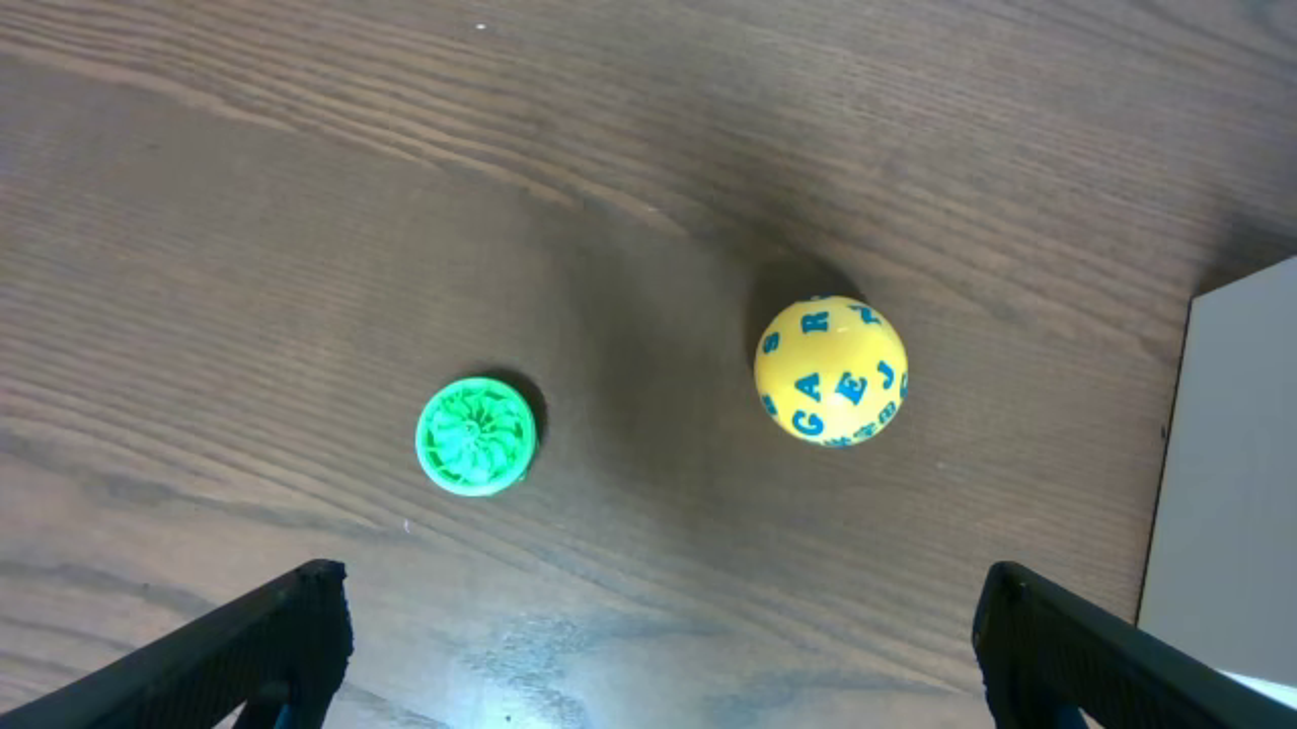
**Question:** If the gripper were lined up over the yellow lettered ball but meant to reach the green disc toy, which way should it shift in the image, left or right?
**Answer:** Left

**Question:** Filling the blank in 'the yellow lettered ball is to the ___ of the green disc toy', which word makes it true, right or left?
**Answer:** Right

